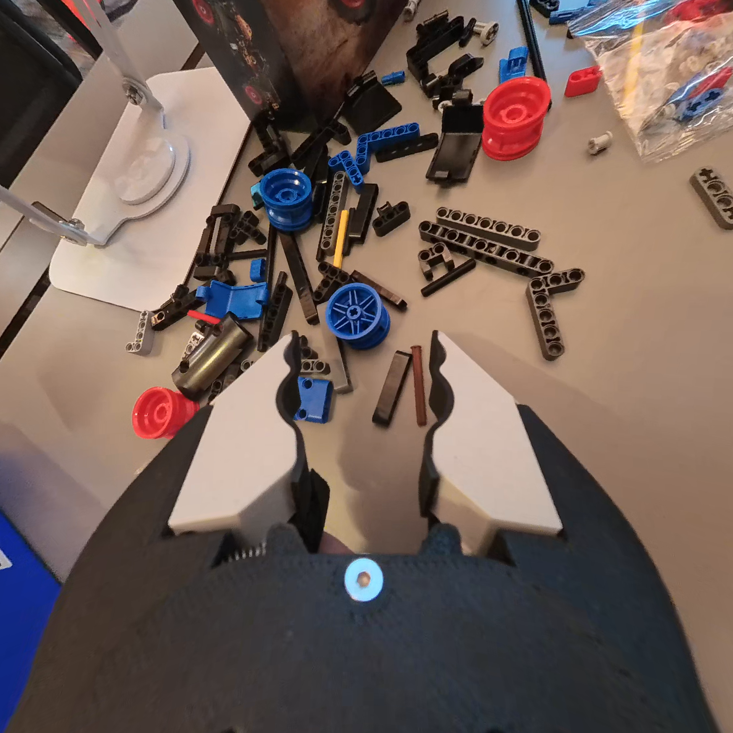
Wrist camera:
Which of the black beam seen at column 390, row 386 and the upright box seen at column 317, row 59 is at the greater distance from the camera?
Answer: The upright box.
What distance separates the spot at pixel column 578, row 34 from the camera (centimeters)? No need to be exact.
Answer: 17 centimeters.
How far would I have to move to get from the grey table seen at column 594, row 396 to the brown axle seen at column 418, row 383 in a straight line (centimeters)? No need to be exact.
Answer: 8 centimeters.
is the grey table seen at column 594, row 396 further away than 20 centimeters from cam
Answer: No.
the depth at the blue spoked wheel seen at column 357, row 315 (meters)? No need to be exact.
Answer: 0.16 meters.
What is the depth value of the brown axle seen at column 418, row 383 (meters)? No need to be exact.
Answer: 0.15 meters.
